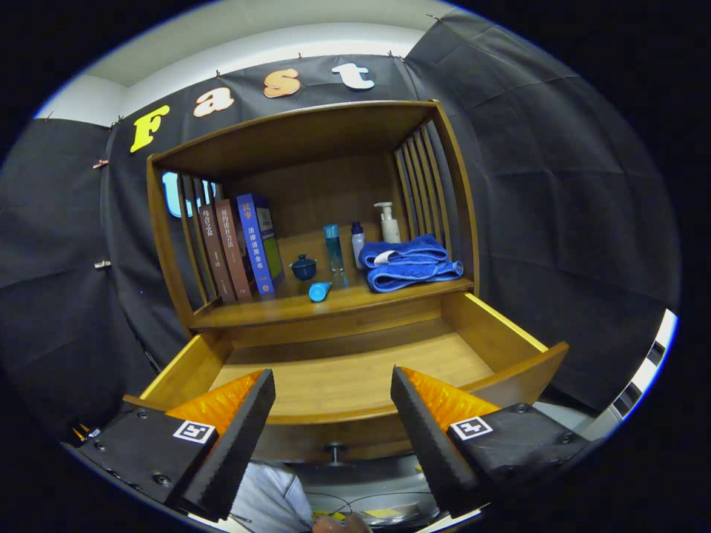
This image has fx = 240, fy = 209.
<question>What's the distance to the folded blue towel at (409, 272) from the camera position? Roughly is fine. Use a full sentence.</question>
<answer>The camera is 42 centimeters from the folded blue towel at (409, 272).</answer>
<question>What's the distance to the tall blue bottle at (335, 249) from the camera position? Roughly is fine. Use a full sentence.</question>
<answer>The camera is 61 centimeters from the tall blue bottle at (335, 249).</answer>
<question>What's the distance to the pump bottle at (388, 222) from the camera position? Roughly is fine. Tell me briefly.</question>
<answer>The camera is 61 centimeters from the pump bottle at (388, 222).</answer>
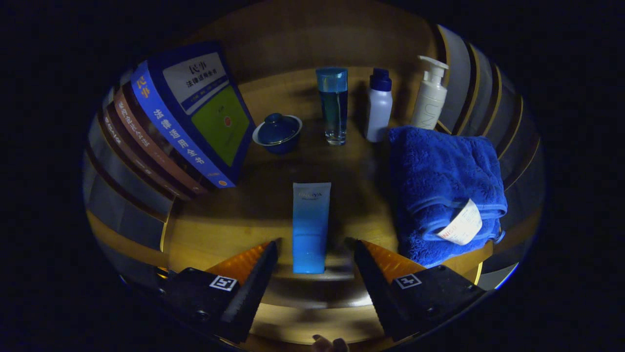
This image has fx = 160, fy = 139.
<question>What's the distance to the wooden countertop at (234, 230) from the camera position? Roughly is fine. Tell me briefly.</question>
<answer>The camera is 18 centimeters from the wooden countertop at (234, 230).</answer>
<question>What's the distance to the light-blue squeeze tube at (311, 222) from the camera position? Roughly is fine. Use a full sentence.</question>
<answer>The camera is 16 centimeters from the light-blue squeeze tube at (311, 222).</answer>
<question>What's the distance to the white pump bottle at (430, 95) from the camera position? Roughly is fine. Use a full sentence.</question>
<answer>The camera is 15 centimeters from the white pump bottle at (430, 95).</answer>
